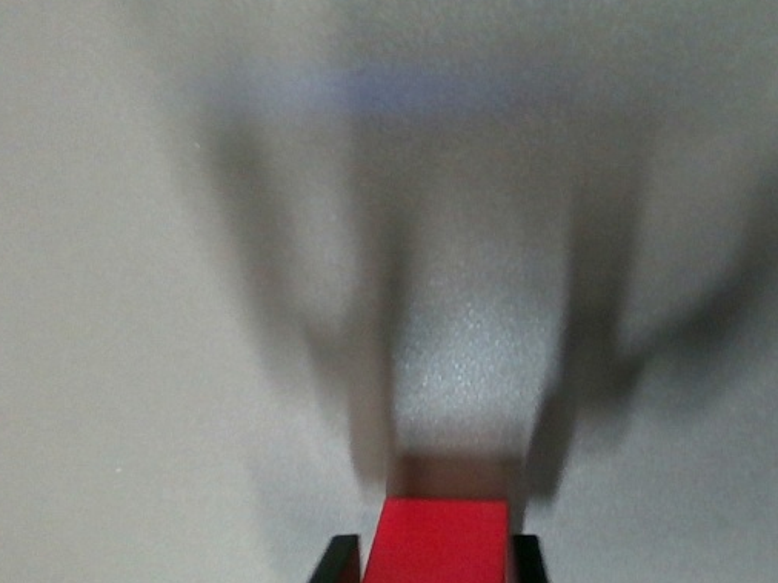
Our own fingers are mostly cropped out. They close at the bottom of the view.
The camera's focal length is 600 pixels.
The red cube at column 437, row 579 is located 0.023 m from the end effector's fingertips.
